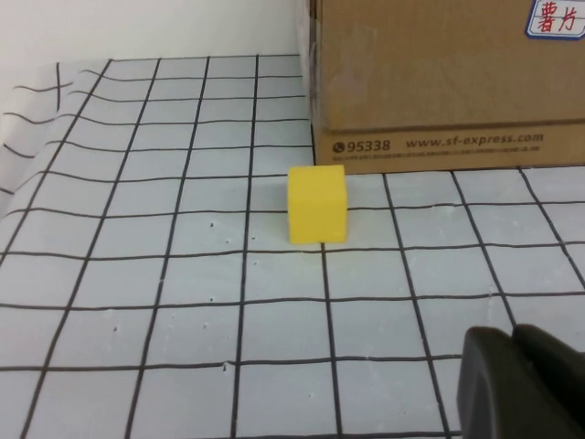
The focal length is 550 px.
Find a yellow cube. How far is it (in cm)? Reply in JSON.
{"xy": [317, 192], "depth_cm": 33.5}
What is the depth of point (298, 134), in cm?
45.1
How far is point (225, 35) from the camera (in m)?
0.55
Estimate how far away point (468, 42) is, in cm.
33.5
